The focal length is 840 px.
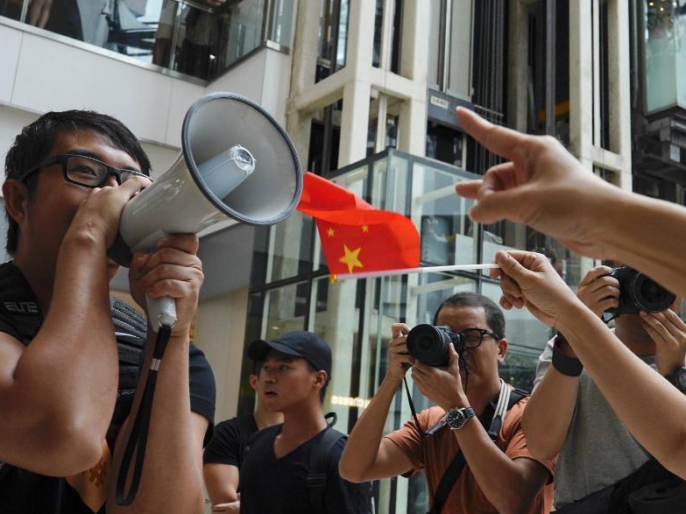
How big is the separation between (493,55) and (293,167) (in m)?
9.57

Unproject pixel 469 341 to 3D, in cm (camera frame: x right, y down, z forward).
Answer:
(42, 28, 279)

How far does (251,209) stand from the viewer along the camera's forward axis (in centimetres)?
139

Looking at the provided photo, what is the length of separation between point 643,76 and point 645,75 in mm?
21

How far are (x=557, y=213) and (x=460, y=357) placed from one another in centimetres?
195

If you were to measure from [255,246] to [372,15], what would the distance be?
2661 millimetres

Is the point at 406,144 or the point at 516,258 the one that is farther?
the point at 406,144

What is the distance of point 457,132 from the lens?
990 centimetres

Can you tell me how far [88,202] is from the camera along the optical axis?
1.42 meters

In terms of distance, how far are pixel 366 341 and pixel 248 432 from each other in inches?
85.5

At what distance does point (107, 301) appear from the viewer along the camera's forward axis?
1.35 meters

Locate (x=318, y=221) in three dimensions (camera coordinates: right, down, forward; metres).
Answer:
(-0.12, -0.17, 4.02)

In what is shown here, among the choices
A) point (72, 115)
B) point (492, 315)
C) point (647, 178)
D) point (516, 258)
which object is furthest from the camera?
point (647, 178)

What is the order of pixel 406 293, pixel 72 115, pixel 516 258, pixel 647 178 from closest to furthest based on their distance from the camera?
pixel 72 115, pixel 516 258, pixel 406 293, pixel 647 178

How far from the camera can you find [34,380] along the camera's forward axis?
3.96 feet

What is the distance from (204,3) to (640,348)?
8.81 m

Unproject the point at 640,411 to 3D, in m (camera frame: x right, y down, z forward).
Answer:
(0.51, 0.26, 1.42)

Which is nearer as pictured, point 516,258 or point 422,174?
point 516,258

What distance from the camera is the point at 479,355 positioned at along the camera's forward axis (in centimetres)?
277

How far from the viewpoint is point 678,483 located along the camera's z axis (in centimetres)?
195

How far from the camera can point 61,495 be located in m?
1.40

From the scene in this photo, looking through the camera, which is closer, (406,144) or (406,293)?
(406,293)

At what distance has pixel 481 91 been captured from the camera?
10.4m
